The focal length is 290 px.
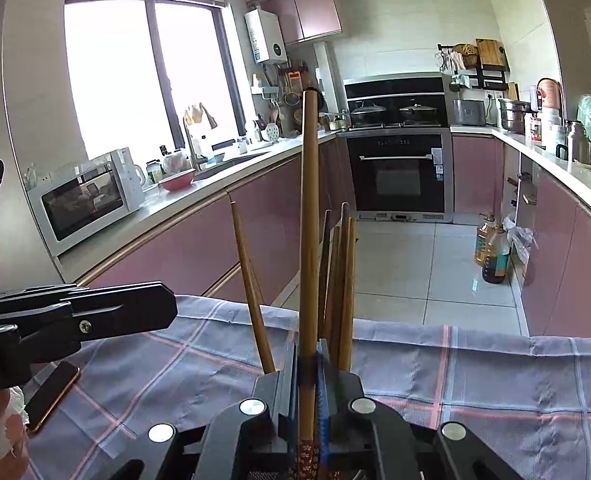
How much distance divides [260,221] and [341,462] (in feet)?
4.534

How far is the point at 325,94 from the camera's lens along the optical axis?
2.639 m

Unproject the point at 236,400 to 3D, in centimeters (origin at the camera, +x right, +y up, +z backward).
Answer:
(-6.6, -17.2, -27.9)

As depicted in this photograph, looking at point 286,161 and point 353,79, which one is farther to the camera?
point 353,79

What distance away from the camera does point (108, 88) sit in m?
1.258

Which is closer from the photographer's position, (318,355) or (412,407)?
(318,355)

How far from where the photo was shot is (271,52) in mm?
2179

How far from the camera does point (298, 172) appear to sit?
5.843 feet

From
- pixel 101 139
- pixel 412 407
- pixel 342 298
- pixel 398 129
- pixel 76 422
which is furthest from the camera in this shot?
pixel 398 129

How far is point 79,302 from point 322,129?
261.3 cm

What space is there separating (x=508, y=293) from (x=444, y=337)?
4.770 feet

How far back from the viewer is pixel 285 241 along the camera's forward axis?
64.84 inches

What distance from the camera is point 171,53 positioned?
5.364ft

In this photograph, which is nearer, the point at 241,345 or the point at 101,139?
the point at 241,345

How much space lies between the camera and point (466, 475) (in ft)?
0.136

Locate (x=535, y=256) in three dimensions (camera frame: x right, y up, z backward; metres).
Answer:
(1.026, -0.031, -0.948)

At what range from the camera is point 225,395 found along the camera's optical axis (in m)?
0.287

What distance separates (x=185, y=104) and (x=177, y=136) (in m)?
0.287

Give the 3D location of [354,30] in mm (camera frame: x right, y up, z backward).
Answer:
(530, 2034, -2228)

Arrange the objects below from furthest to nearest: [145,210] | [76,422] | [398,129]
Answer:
[398,129]
[145,210]
[76,422]

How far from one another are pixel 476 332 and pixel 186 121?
1674 mm

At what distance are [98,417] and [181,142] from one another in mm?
1837

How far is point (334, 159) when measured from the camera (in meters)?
2.307
